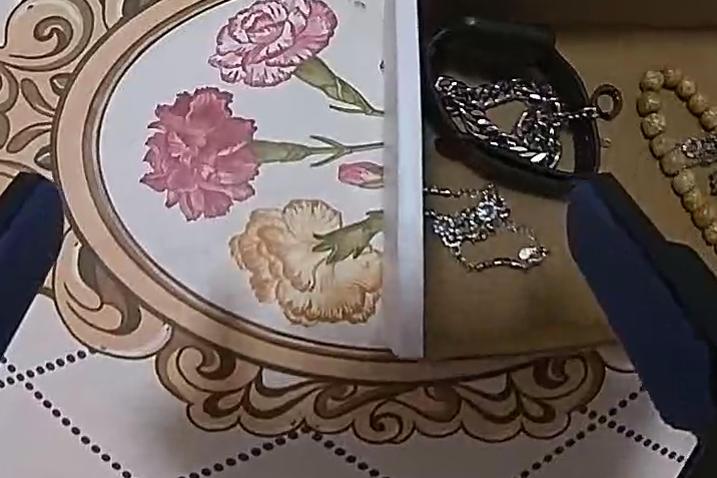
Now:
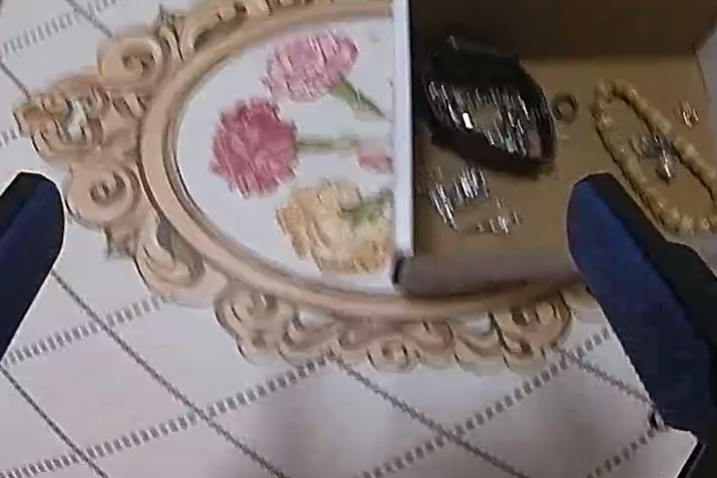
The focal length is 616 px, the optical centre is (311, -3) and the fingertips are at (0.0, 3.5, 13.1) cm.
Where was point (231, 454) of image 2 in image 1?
out of view
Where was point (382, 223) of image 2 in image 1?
[369, 258]
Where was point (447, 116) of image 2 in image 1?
[459, 118]
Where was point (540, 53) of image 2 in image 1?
[573, 29]
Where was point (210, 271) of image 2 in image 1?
[148, 316]
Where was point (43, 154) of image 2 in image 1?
out of view
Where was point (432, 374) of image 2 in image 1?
[431, 445]
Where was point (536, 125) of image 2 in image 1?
[570, 127]
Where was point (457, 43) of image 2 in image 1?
[477, 23]
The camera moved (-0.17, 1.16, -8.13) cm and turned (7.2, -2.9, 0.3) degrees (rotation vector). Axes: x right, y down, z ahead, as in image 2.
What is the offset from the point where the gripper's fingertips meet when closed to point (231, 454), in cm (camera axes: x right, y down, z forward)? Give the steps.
Match in image 1: out of view, so can't triangulate
Estimated depth ~ 21.0 cm
Right of the camera ~ -3.4 cm
Down from the camera ~ 19.7 cm
From the fingertips = (right, down, depth) - fingertips = (-3.4, 19.7, 21.0) - (0.0, 3.5, 13.1) = (-3.4, 16.2, 7.9) cm
Between the fingers? no
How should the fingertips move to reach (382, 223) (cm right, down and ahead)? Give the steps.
Match in image 1: (369, 258)
Lens distortion: significant, but it mostly cancels in the depth
With the camera's turn undone = (369, 258) rotated by (-7.2, 2.9, -0.3) degrees = (407, 357)
Shift in y = 357 - 223 = 134 px
Pixels from centre = 357 - (-3) = 360 px
Depth = (focal length * move down - pixels from centre * move ahead) / shift = (616 * 1.16 - 360 * (-8.13)) / 134 = (714.56 - (-2926.8)) / 134 = 3641.36 / 134 = 27.2 cm
Right of the camera ~ 3.3 cm
Down from the camera ~ 10.5 cm
From the fingertips = (right, down, depth) - fingertips = (3.3, 10.5, 27.2) - (0.0, 3.5, 13.1) = (3.3, 7.0, 14.1) cm
Between the fingers? no
